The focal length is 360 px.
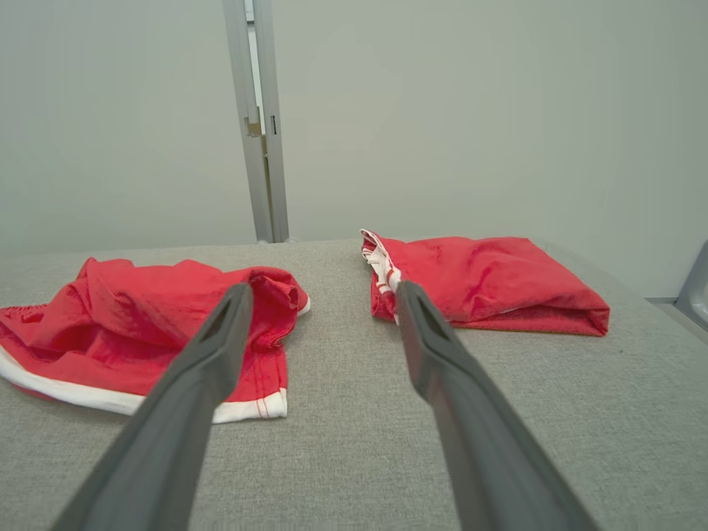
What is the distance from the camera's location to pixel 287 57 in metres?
0.654

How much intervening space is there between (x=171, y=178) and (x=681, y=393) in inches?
31.96

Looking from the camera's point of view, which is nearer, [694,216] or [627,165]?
[627,165]

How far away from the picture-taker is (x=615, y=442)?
25.1cm

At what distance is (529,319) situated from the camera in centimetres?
34.4

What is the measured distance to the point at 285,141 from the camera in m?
0.723

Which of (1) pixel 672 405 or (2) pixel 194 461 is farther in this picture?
(1) pixel 672 405

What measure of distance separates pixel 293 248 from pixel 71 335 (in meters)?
0.276

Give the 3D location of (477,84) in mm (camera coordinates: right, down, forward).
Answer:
(233, -344, 716)

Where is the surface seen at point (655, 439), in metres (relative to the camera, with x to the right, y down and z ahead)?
(0.200, 0.115, 0.257)

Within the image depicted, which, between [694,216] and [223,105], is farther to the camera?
[694,216]

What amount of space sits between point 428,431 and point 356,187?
0.605 meters

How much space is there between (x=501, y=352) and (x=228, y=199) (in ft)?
2.064

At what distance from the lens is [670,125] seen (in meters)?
0.795

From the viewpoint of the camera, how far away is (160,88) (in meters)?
0.645

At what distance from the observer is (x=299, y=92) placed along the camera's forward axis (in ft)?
2.243

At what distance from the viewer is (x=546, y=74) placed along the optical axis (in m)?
0.723

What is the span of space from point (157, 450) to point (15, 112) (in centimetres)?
91.0

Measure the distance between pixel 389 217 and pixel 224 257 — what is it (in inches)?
17.75

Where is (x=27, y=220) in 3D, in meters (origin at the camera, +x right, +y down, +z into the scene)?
(-0.728, -0.102, 0.724)

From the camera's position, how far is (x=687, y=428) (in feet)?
0.870

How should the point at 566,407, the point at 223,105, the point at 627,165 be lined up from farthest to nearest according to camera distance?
1. the point at 627,165
2. the point at 223,105
3. the point at 566,407

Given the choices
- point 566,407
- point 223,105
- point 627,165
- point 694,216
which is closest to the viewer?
point 566,407
